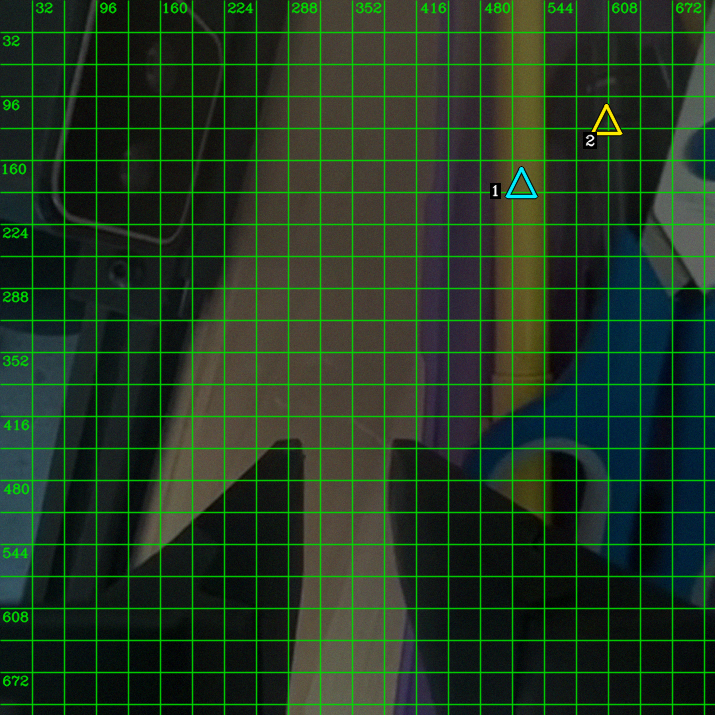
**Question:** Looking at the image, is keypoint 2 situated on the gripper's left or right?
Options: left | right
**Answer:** right

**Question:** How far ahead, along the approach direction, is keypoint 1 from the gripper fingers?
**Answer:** 1.3 centimeters

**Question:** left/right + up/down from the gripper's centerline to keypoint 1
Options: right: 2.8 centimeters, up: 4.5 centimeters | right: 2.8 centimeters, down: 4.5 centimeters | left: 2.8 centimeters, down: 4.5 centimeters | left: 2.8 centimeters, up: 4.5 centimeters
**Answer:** right: 2.8 centimeters, up: 4.5 centimeters

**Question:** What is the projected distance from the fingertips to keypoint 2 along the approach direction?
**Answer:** 1.3 centimeters

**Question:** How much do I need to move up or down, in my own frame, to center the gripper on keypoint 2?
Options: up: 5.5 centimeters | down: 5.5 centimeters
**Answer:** up: 5.5 centimeters

